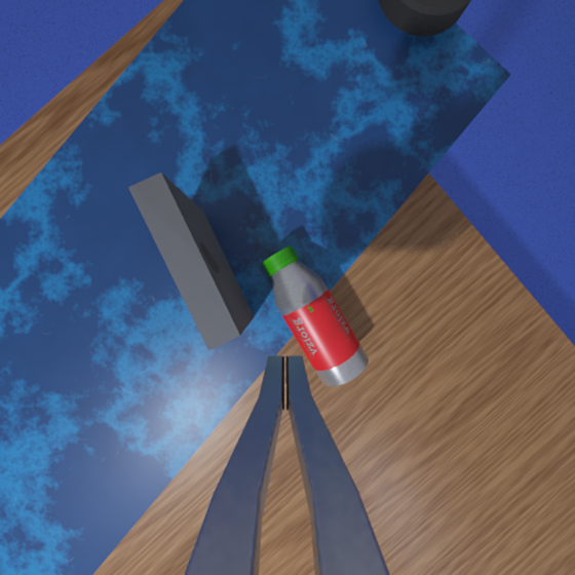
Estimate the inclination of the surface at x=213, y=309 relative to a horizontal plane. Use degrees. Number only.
0
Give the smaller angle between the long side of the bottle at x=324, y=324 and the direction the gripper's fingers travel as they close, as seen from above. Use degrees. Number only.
60
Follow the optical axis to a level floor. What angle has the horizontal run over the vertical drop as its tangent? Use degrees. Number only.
2
